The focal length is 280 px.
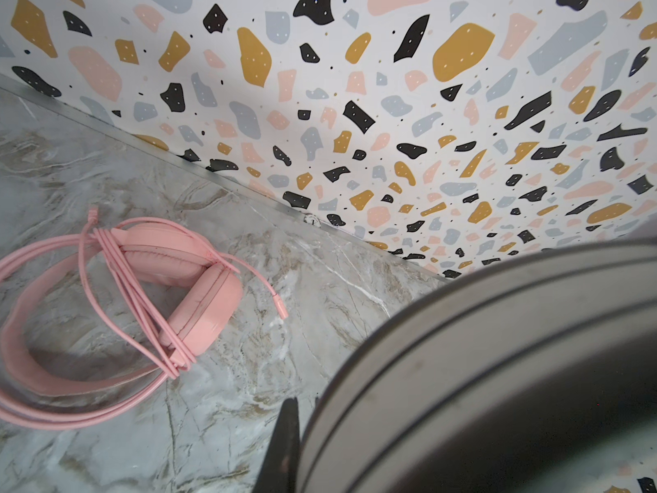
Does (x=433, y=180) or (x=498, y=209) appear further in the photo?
(x=498, y=209)

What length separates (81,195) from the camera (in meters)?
0.33

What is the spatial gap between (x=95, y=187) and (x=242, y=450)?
0.36 metres

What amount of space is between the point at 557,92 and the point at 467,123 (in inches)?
4.24

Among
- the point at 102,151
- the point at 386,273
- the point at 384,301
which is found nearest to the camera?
the point at 102,151

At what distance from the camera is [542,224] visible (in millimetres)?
630

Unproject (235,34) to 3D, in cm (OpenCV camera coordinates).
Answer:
(-11.0, -23.0, 32.7)

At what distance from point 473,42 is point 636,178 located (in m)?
0.43

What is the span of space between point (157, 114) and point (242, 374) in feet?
1.21

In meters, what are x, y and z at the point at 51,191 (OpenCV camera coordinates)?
(-0.331, -0.061, 0.311)

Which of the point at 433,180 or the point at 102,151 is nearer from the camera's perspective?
the point at 102,151

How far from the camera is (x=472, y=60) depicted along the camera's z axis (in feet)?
1.20

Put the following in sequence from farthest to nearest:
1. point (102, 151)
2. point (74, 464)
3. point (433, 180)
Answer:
1. point (433, 180)
2. point (102, 151)
3. point (74, 464)

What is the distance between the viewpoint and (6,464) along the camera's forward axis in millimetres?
208

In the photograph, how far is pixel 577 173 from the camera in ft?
1.71

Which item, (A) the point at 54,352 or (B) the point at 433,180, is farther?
(B) the point at 433,180

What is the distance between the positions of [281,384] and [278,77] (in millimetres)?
388

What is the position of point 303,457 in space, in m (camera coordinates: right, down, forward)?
(-0.006, 0.045, 0.061)

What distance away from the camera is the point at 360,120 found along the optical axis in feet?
1.39

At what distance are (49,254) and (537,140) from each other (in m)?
0.68

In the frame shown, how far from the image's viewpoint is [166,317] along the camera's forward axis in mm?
328

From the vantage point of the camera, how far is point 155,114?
39.9cm

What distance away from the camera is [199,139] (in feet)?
1.43
